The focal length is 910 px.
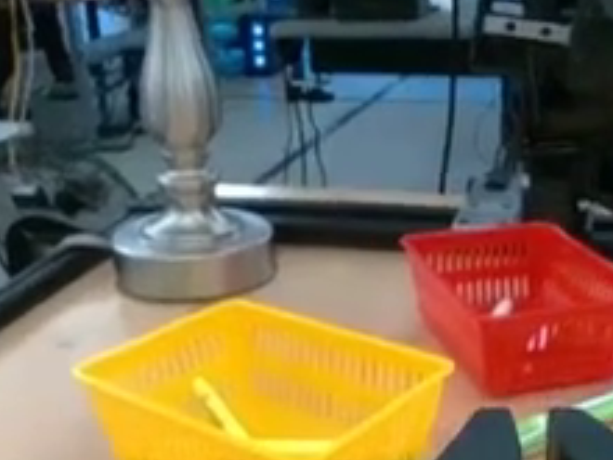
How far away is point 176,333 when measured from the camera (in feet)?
1.624

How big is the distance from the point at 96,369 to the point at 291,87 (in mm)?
881

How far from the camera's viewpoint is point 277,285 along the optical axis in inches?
27.83

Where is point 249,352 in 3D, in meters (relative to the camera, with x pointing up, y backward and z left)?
(-0.070, -0.518, 0.031)

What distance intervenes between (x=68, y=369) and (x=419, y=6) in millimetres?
751

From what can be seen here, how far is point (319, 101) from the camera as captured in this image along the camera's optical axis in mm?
1296

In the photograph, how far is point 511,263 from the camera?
62.5 cm

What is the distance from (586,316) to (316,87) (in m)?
0.815

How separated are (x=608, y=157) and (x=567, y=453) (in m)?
0.688

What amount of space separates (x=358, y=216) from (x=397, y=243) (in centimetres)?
6.8

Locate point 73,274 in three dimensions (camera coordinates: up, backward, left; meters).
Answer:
(-0.036, -0.742, 0.179)

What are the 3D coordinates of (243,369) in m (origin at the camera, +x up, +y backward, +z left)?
(-0.079, -0.518, 0.034)

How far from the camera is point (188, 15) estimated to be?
68.2 cm

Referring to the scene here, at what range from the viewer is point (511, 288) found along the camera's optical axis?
0.628 metres

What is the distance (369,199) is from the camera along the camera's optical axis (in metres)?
0.866

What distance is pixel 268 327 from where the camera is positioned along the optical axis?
50.9cm

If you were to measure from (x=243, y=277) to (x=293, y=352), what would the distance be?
206mm

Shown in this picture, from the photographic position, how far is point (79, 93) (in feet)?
13.247
